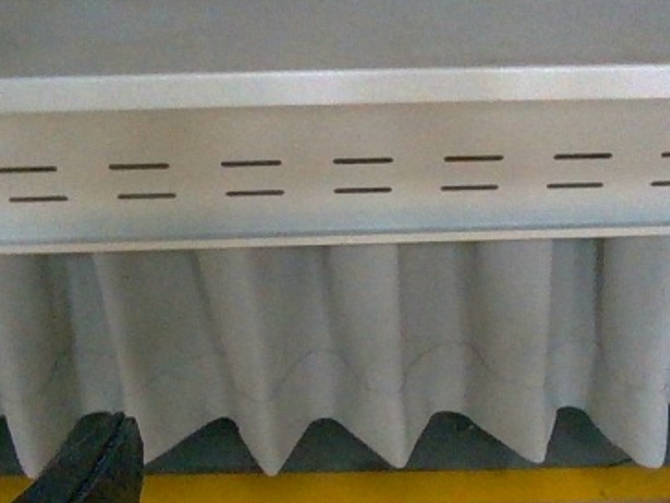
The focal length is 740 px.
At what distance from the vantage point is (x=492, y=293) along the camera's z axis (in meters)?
0.709

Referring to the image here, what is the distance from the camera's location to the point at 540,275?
0.695 meters

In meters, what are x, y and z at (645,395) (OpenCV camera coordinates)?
(0.316, 0.146, 0.738)

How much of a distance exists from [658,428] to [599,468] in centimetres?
7.5

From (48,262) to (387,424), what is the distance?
37.7cm

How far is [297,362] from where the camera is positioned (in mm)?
788

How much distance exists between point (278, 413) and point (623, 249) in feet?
1.231

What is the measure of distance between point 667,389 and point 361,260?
35.4cm

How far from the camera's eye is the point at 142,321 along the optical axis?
2.421 feet

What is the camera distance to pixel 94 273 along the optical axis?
75.9cm

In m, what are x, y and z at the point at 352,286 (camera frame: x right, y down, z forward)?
(0.017, 0.033, 0.704)

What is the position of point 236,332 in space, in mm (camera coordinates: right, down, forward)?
(-97, 80, 726)

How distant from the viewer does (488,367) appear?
2.547 ft

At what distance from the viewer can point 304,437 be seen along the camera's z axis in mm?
762

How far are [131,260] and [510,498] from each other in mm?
446

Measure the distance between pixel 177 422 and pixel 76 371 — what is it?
5.26 inches

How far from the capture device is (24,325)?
72.8 cm

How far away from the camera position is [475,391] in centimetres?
77.1
